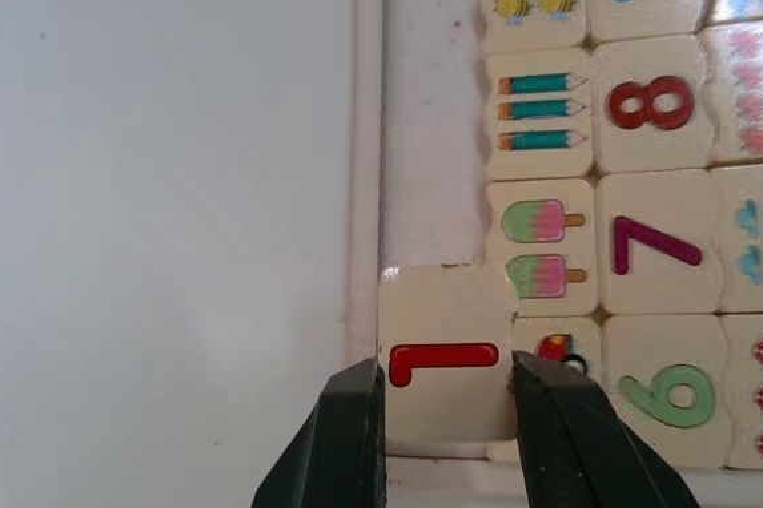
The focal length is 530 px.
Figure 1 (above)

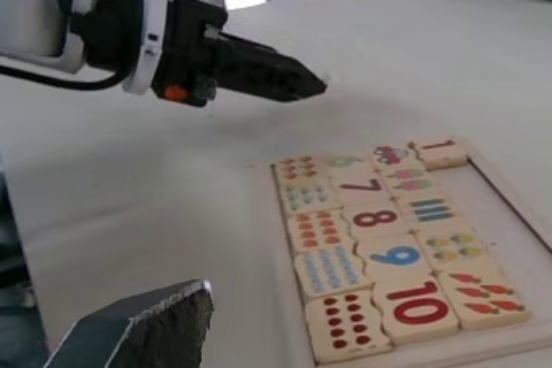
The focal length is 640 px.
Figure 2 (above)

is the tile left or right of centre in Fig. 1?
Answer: right
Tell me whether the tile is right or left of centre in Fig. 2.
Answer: right
